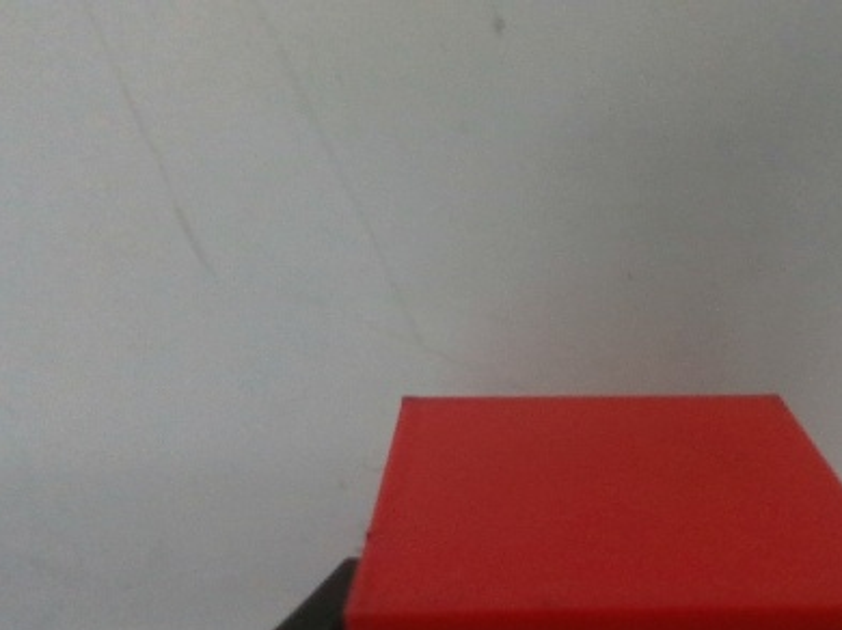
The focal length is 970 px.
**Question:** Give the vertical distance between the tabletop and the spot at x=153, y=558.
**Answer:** 0 mm

